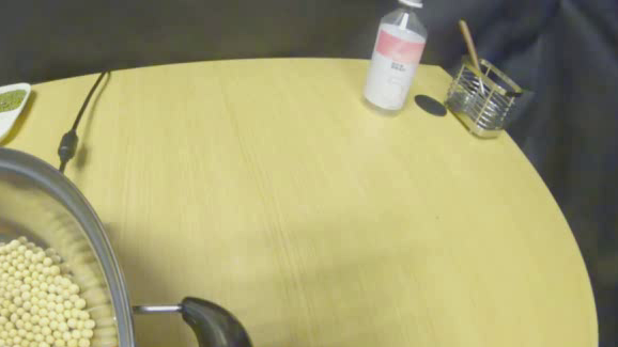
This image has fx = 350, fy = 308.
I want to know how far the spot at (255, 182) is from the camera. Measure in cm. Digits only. 34.3
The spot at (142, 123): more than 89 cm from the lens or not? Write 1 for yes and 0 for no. 0
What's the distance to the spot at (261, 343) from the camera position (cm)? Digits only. 22.6
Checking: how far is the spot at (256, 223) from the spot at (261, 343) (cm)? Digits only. 12.2
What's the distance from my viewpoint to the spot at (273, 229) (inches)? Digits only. 12.1
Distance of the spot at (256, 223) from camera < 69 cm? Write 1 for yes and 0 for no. 1
